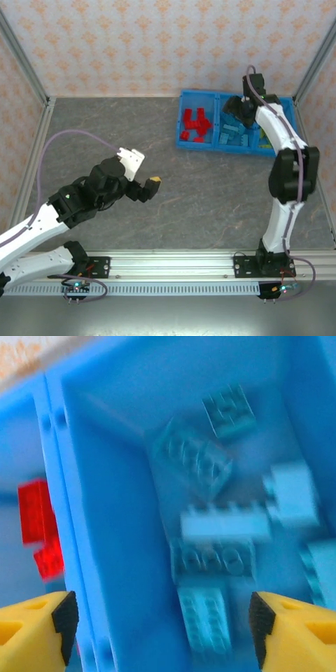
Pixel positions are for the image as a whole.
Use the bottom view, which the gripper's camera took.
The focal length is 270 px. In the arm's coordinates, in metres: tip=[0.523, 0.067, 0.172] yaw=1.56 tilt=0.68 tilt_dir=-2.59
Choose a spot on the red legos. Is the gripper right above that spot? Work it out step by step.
Red legos: at (37, 525)
Going straight down, the gripper lands at: (227, 564)
Error right in the picture ~ -0.190 m
Error up in the picture ~ 0.031 m
Picture right, in the arm's axes = (cos(yaw), sin(yaw)) = (cos(1.56), sin(1.56)) = (0.011, 1.000)
Picture up, in the arm's axes = (-sin(yaw), cos(yaw)) = (-1.000, 0.011)
Move = error right * picture right + error up * picture up = -0.190 * (0.011, 1.000) + 0.031 * (-1.000, 0.011) = (-0.033, -0.190) m
New position = tip + move = (0.523, 0.067) + (-0.033, -0.190) = (0.490, -0.123) m
Length of the move = sqrt((-0.033)**2 + (-0.190)**2) = 0.193 m
Lined up (within 0.02 m)? 0.193 >= 0.02, so no
